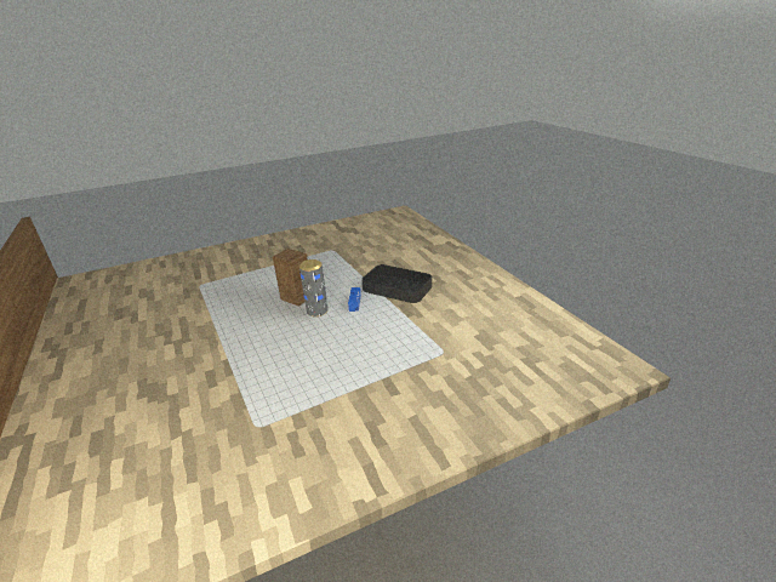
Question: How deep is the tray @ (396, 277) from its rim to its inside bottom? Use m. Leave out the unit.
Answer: 0.029

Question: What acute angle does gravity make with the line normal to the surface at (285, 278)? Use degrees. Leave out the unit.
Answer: 90

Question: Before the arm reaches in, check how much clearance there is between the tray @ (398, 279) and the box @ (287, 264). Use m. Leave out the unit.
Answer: 0.130

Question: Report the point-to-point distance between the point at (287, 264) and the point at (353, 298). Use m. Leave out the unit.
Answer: 0.178

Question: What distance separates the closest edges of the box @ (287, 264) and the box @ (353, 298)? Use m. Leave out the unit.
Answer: 0.101

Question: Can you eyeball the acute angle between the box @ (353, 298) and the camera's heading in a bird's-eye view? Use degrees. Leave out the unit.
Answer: 3

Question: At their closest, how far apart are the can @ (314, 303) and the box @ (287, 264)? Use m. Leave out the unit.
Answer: 0.032

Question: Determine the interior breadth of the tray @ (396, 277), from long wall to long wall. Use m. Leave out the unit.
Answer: 0.100

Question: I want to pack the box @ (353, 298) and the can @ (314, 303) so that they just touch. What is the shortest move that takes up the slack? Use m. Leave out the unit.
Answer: 0.052

